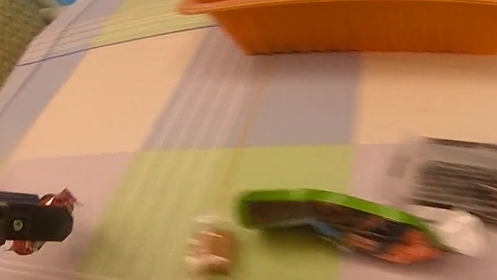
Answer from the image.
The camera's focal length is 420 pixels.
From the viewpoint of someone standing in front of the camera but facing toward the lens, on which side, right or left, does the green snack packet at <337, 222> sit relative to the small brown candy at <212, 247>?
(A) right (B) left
(B)
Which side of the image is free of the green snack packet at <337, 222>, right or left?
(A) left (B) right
(A)
